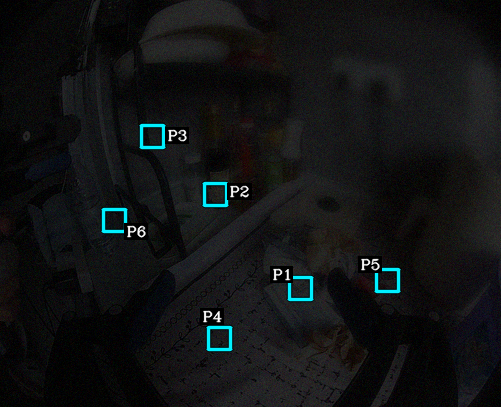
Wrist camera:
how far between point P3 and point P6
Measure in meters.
Approximately 0.222 m
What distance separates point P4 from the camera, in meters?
Approximately 0.217 m
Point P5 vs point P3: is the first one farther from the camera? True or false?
False
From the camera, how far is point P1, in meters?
Approximately 0.260 m
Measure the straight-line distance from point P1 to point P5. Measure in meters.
Approximately 0.146 m
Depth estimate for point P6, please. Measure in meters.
Approximately 0.384 m
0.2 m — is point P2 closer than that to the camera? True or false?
False
